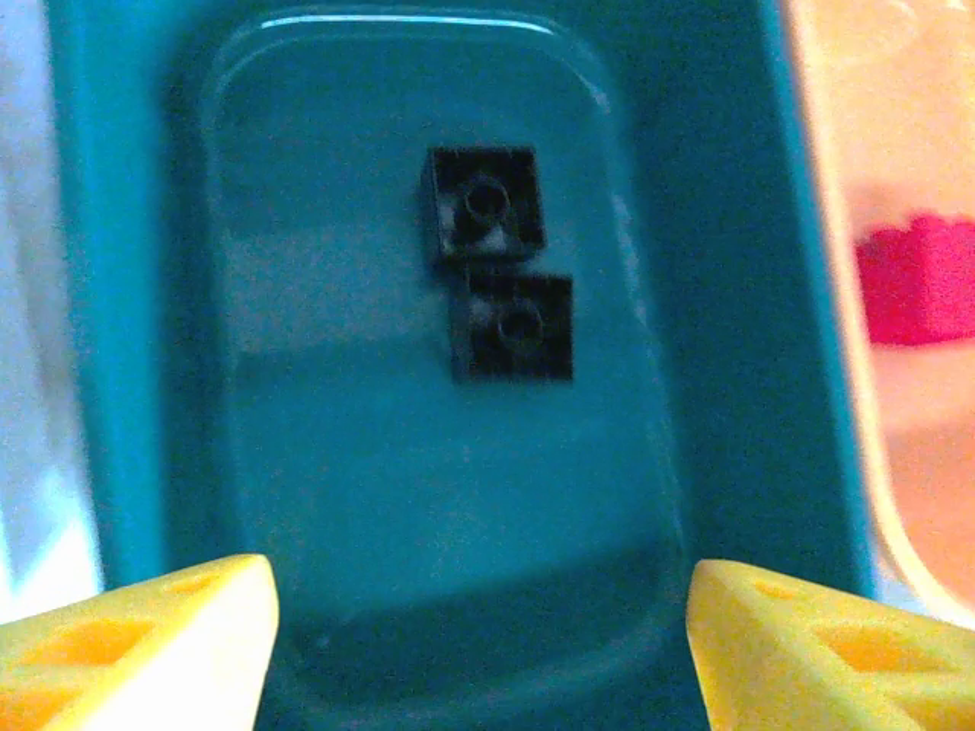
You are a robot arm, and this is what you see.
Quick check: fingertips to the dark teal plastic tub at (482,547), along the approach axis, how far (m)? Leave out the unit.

0.073

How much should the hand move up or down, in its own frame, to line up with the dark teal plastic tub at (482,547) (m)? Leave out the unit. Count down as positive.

0.058

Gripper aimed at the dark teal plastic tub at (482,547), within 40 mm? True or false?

false

